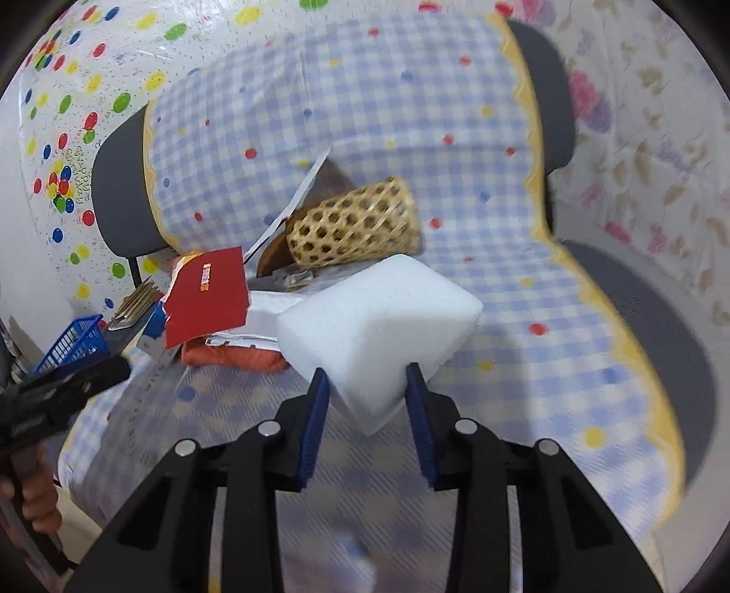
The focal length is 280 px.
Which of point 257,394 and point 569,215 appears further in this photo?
point 569,215

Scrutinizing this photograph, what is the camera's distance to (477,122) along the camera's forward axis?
27.0 cm

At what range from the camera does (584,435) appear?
116mm

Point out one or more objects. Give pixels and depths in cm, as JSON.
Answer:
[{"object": "red sleeve", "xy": [205, 296], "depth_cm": 21.0}, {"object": "white foam block", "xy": [378, 324], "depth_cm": 13.1}]

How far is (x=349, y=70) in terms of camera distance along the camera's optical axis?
0.840 ft

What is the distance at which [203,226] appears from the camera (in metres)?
0.361

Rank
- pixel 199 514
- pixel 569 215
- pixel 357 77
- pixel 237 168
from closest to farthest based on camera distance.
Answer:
pixel 199 514, pixel 357 77, pixel 237 168, pixel 569 215

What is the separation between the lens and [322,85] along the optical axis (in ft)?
0.869

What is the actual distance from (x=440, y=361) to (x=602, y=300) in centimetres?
19.9

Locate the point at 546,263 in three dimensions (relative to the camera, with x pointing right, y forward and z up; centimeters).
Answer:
(20.3, 26.4, 5.0)

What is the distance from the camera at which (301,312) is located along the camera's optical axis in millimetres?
133

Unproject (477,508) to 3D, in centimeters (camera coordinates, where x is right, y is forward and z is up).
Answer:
(2.4, 4.6, -4.3)

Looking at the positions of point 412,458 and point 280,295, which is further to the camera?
point 280,295

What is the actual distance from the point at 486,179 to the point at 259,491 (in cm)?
37.7

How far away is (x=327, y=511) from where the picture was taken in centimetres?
11.6

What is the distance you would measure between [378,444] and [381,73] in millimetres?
382

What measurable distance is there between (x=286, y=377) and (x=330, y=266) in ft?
0.536

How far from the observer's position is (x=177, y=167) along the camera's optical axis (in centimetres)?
30.8
